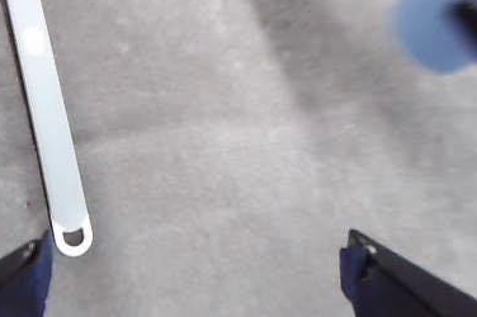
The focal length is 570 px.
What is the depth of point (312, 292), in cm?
35.8
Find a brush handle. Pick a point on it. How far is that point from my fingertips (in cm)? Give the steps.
Where the fingertips would meet: at (197, 251), depth ≈ 13.3 cm
Brush handle: at (34, 52), depth ≈ 32.7 cm
Forward = object depth − fingertip depth = 32.7 − 13.3 = 19.4 cm
Right of the fingertips ≈ -9.2 cm
Down from the fingertips ≈ -7.4 cm
Total distance = √(forward² + right² + down²) = √(19.4² + (-9.2)² + (-7.4)²) = 22.7 cm
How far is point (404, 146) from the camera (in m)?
0.463
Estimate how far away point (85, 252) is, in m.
0.304
